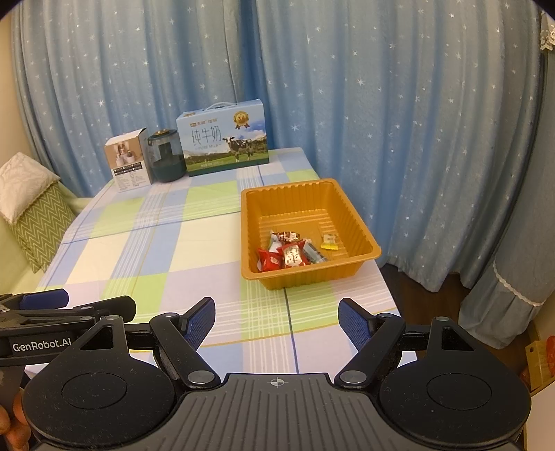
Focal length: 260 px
the spot at (210, 70) or the spot at (71, 324) farther away:
The spot at (210, 70).
distance from camera to the spot at (428, 258):
118.6 cm.
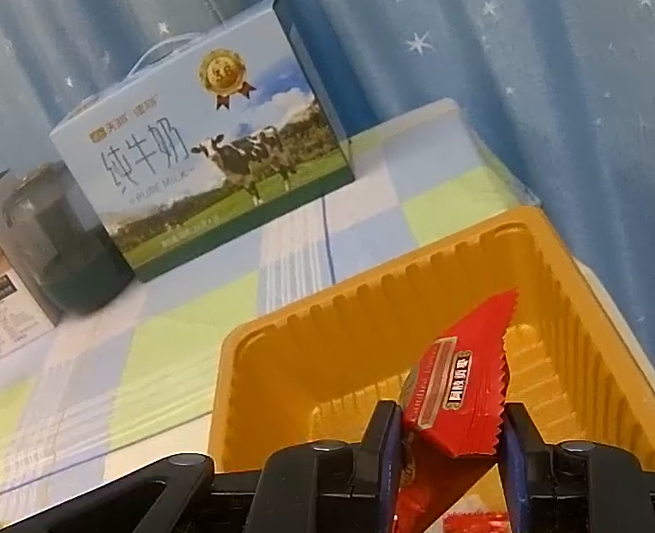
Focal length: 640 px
the spot at (636, 39) or the spot at (500, 349) farther away:
The spot at (636, 39).
distance from camera to the spot at (395, 238):
54.4 cm.
